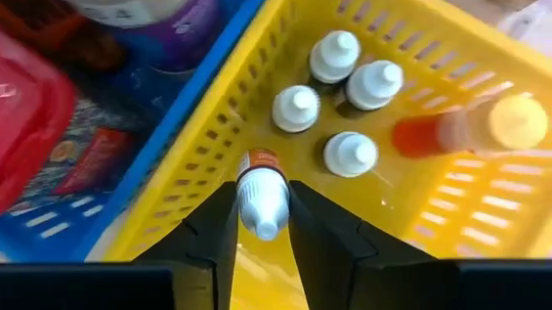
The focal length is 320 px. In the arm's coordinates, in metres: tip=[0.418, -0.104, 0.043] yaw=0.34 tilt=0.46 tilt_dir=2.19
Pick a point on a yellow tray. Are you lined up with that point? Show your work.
Yellow tray: at (460, 203)
Going straight down, the gripper lands at: (269, 198)
Error right in the image ≈ 0.076 m
Error up in the image ≈ -0.004 m
Image right, in the arm's axes = (cos(yaw), sin(yaw)) = (cos(0.34), sin(0.34)) = (0.943, 0.333)
Image up, in the arm's axes = (-sin(yaw), cos(yaw)) = (-0.333, 0.943)
Move = error right × image right + error up × image up = 0.076 × (0.943, 0.333) + (-0.004) × (-0.333, 0.943) = (0.073, 0.022) m
New position = tip + move = (0.418, -0.104) + (0.073, 0.022) = (0.491, -0.082) m
Distance to move = √(0.073² + 0.022²) = 0.076 m
Lined up (within 0.02 m)? 0.076 ≥ 0.02, so no
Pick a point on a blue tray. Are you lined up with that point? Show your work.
Blue tray: at (52, 233)
Going straight down, the gripper lands at: (269, 198)
Error right in the image ≈ -0.078 m
Error up in the image ≈ -0.014 m
Image right, in the arm's axes = (cos(yaw), sin(yaw)) = (cos(0.34), sin(0.34)) = (0.943, 0.333)
Image up, in the arm's axes = (-sin(yaw), cos(yaw)) = (-0.333, 0.943)
Move = error right × image right + error up × image up = -0.078 × (0.943, 0.333) + (-0.014) × (-0.333, 0.943) = (-0.069, -0.039) m
New position = tip + move = (0.418, -0.104) + (-0.069, -0.039) = (0.349, -0.143) m
Distance to move = √((-0.069)² + (-0.039)²) = 0.079 m
Lined up (within 0.02 m)? 0.079 ≥ 0.02, so no
